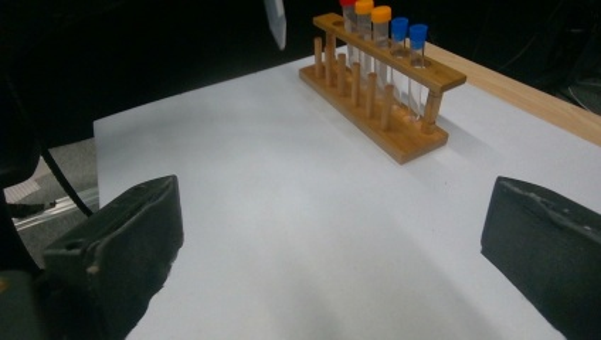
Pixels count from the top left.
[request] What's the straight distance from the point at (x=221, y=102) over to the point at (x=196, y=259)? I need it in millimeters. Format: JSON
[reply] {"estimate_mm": 257}
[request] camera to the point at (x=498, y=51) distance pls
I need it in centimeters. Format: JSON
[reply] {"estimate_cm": 130.2}
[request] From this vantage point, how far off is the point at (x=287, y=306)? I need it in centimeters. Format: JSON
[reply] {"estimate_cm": 23.5}
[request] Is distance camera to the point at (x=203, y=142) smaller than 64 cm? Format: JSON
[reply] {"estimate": true}
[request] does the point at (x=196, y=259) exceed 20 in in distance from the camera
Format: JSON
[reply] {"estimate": false}
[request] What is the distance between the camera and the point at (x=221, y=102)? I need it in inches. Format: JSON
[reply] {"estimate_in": 17.9}
